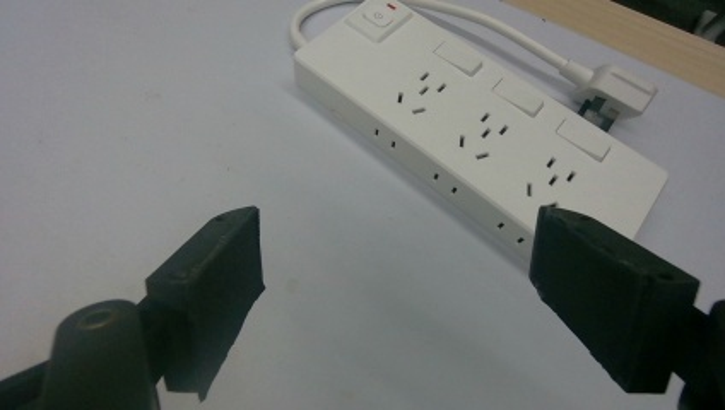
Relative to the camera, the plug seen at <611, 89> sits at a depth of 21.7 centimeters.
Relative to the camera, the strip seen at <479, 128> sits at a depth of 20.9 centimeters.
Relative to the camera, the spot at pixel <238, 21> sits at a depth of 26.6 centimeters.
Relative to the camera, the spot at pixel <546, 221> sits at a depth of 8.7 centimeters.
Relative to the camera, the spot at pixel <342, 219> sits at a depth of 20.6 centimeters.
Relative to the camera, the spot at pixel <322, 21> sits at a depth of 27.1 centimeters.
